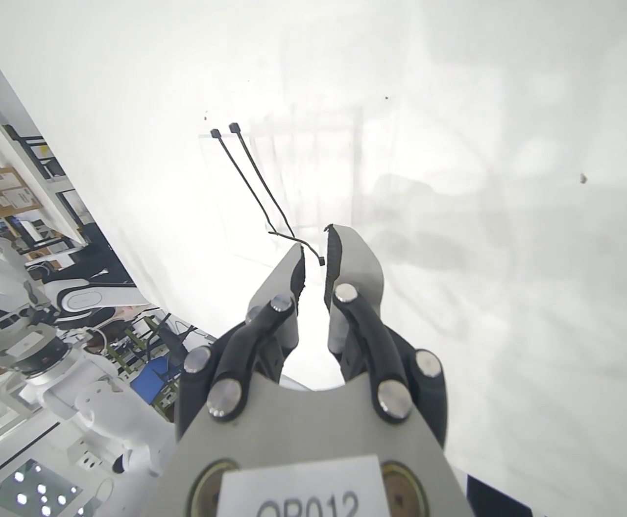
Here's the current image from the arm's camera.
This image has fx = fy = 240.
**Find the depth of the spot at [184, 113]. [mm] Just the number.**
198

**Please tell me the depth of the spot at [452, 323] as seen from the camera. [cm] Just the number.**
16

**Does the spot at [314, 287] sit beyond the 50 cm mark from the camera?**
No

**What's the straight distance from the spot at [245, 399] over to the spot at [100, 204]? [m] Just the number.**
0.59

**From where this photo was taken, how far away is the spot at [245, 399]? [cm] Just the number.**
6

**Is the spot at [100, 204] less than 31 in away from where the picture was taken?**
Yes

